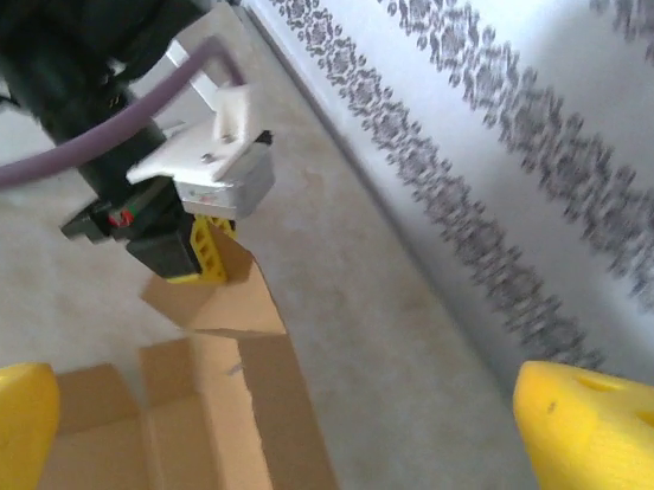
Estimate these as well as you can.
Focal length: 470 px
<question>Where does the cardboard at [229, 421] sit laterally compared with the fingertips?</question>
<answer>left by 44 mm</answer>
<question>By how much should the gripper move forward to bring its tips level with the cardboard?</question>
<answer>186 mm</answer>
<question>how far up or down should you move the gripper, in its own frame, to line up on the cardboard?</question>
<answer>down by 234 mm</answer>
